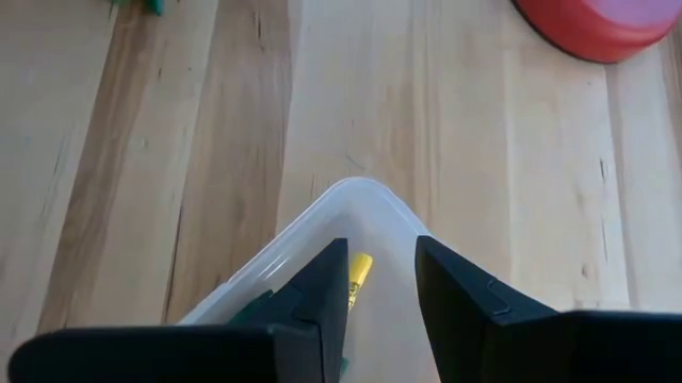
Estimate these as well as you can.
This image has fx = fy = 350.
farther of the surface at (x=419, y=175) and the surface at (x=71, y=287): The surface at (x=419, y=175)
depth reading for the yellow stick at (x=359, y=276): 167 millimetres
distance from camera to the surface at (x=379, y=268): 176 millimetres
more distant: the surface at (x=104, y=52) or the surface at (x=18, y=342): The surface at (x=104, y=52)
